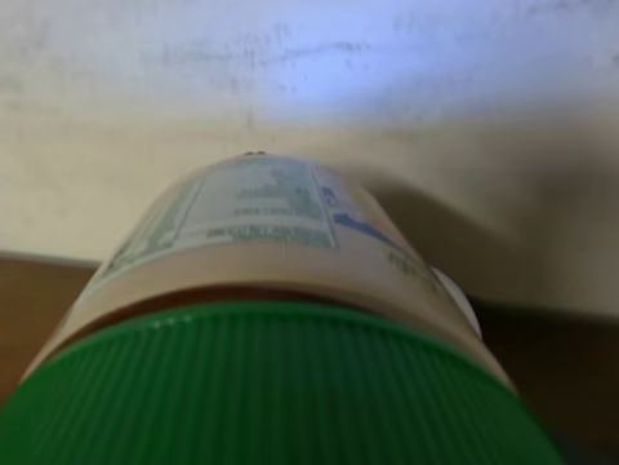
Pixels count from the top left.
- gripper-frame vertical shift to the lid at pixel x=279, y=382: 3.7 centimeters up
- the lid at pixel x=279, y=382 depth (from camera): 4.5 centimeters
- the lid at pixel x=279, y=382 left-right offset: 0.3 centimeters right
